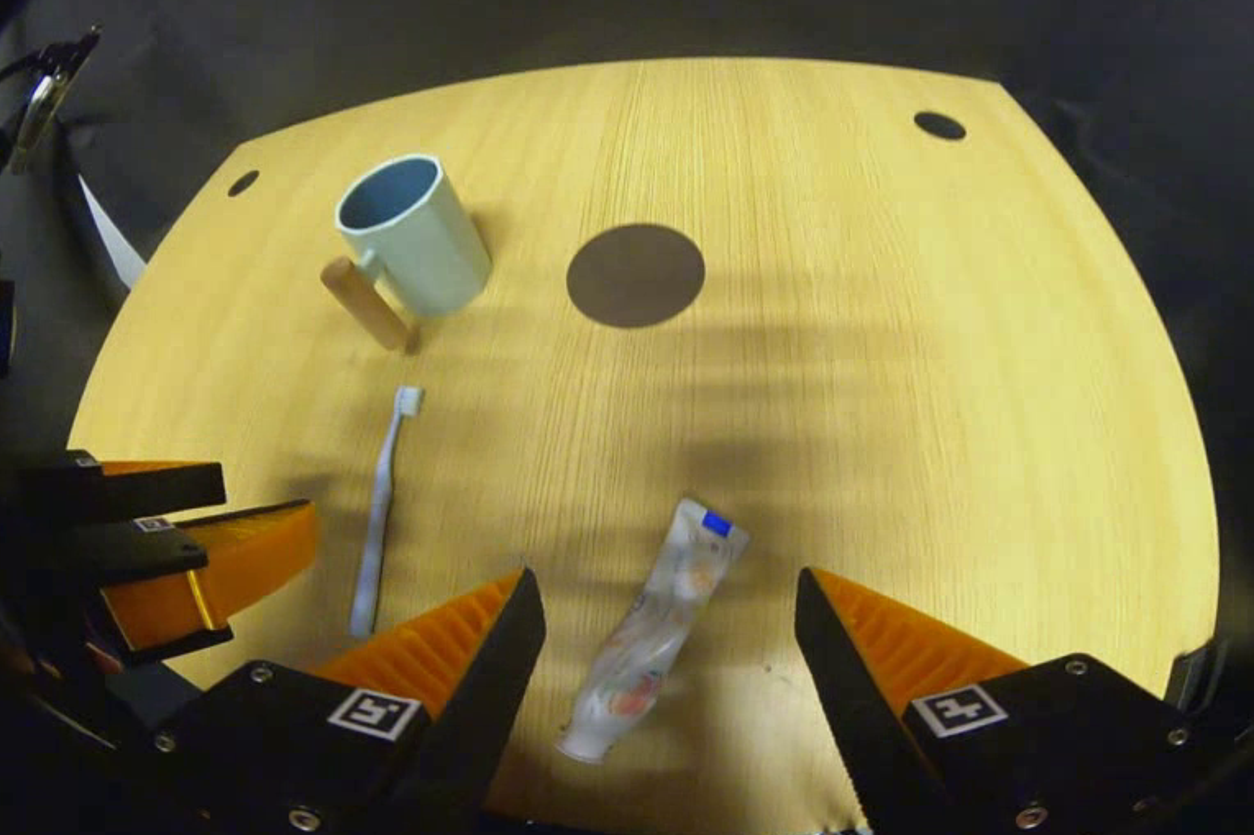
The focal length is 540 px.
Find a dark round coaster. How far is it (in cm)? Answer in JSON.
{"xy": [637, 269], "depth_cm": 30.1}
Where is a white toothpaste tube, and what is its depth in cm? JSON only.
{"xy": [667, 627], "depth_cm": 18.8}
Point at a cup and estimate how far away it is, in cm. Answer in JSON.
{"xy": [404, 225], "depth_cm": 23.2}
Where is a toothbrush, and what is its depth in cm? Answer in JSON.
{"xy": [412, 392], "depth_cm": 27.3}
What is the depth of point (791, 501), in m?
0.227
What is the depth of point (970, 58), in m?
0.368
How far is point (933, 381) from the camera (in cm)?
24.5
